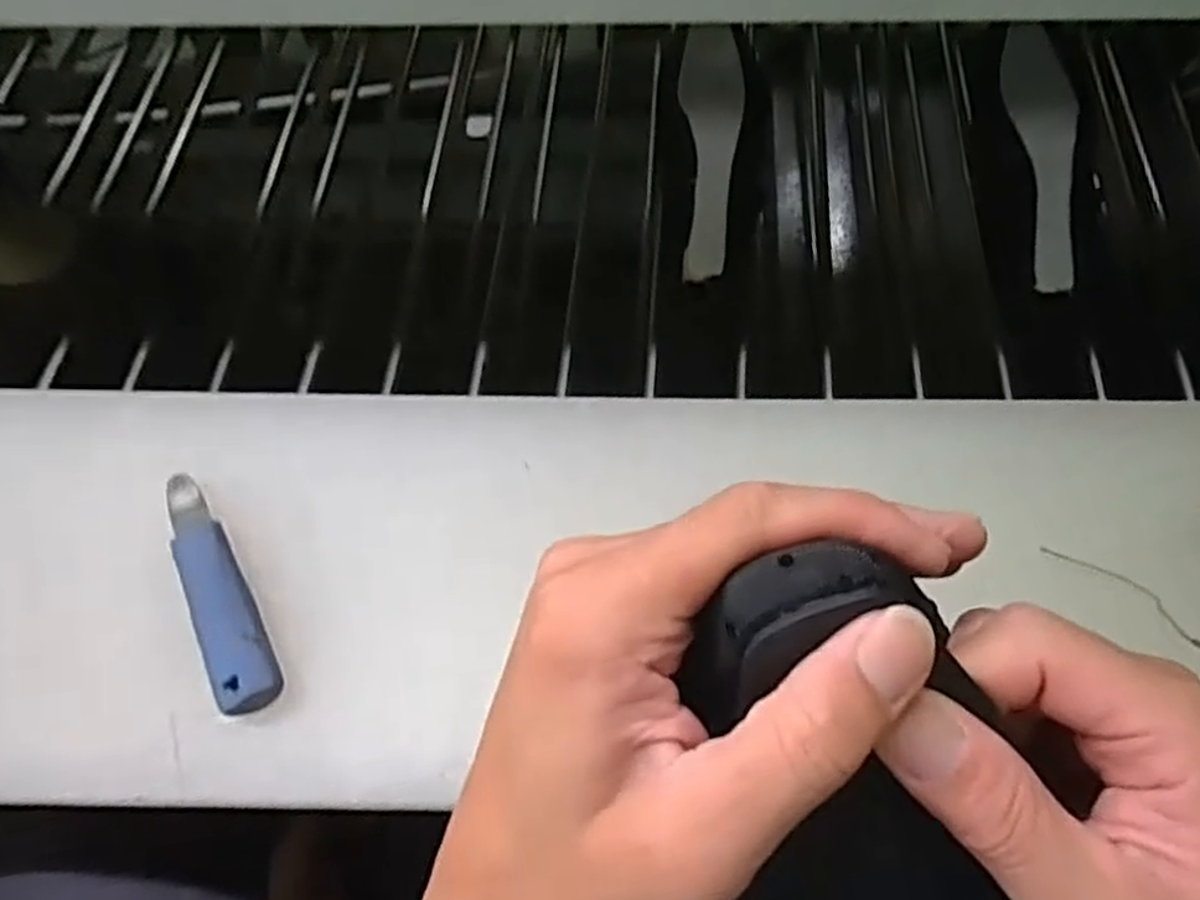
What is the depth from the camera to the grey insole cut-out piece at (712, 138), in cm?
63.6
